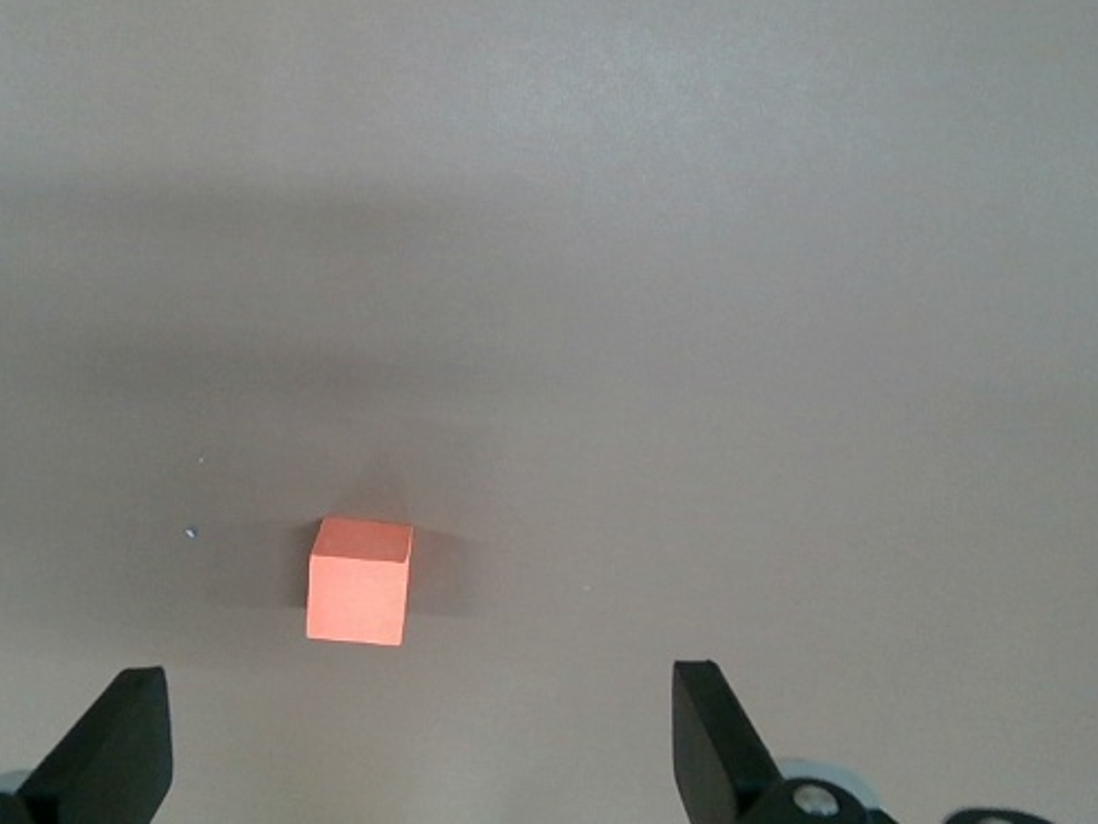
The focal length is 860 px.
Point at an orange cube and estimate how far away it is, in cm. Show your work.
Pixel: (359, 584)
Endpoints: (353, 641), (364, 520)
Size in the image = √((364 − 353)² + (641 − 520)²) = 121 px
Physical size ≈ 8.0 cm
Distance from the camera = focal length × physical size / size in the image = 860 × 8.0 / 121 = 56.9 cm
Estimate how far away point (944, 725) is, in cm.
64.2
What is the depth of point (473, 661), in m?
0.63
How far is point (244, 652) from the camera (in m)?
0.62
